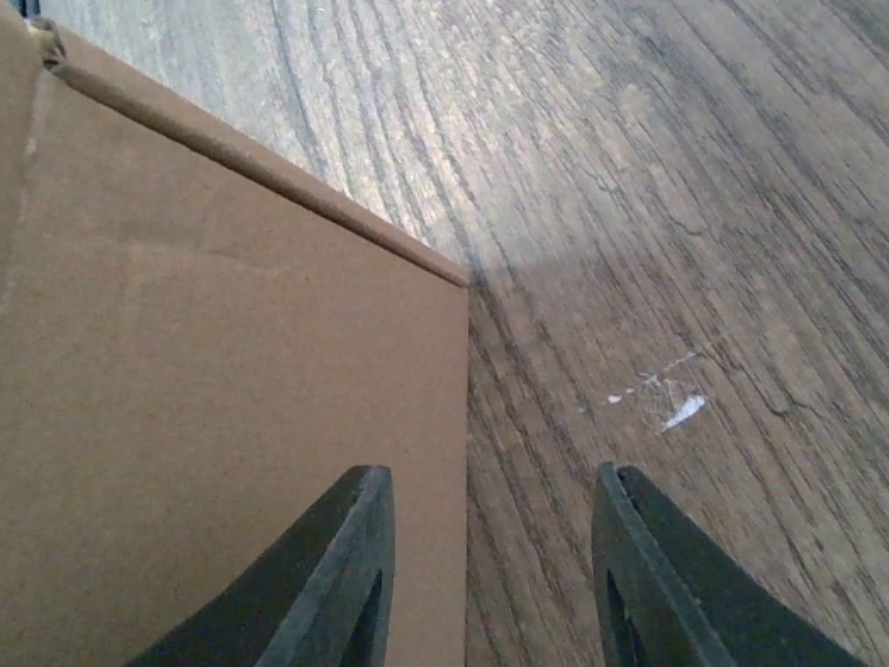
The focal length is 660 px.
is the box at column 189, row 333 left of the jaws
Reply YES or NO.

YES

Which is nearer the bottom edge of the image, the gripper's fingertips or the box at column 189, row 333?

the gripper's fingertips

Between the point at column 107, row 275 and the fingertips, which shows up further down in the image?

the fingertips

